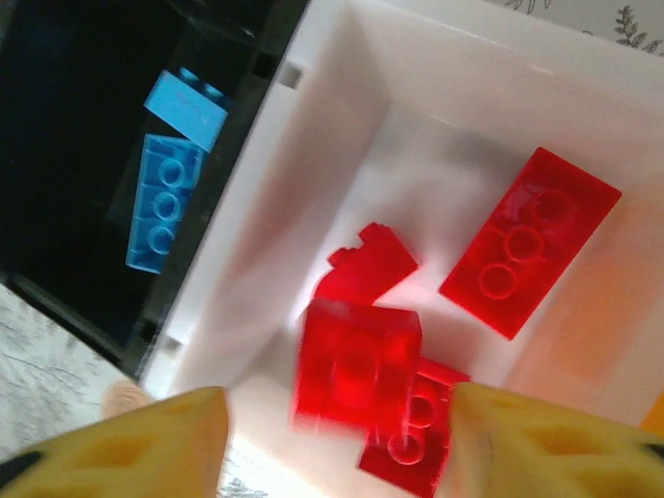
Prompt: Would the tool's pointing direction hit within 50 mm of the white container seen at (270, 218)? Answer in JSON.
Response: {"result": true}

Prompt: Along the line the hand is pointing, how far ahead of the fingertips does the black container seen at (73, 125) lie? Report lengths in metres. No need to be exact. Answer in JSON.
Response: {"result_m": 0.13}

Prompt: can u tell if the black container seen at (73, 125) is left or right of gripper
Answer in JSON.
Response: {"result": "left"}

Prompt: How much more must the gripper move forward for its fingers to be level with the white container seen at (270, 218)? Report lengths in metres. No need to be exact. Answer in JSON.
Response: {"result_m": 0.05}

